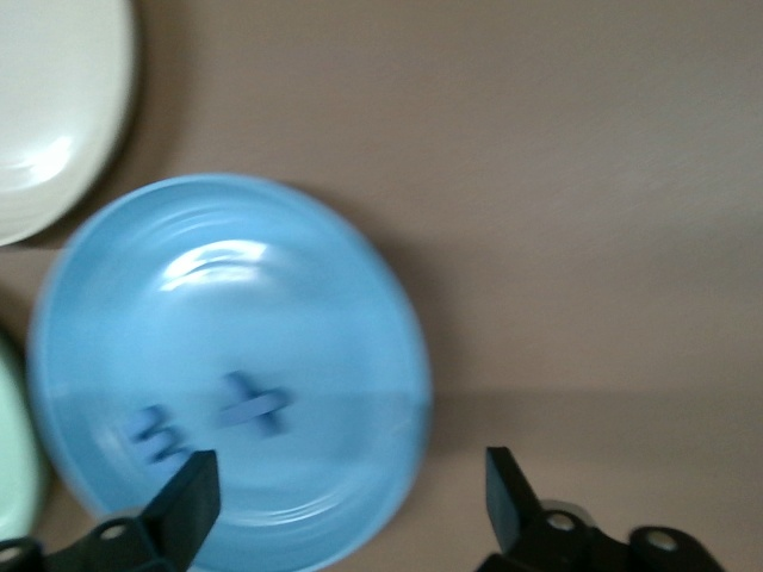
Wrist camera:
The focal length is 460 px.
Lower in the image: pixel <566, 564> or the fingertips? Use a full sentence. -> In the image, pixel <566, 564> appears lower than the fingertips.
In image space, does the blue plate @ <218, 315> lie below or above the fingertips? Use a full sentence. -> The blue plate @ <218, 315> appears above the fingertips in the picture.
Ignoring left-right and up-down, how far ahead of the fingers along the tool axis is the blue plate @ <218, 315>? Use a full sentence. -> Looking down the gripper's axis, the fingertips are behind the blue plate @ <218, 315> by 8.1 cm.
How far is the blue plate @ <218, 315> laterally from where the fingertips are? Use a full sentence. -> To line the gripper up with the blue plate @ <218, 315>, it needs to move 7.4 cm left.
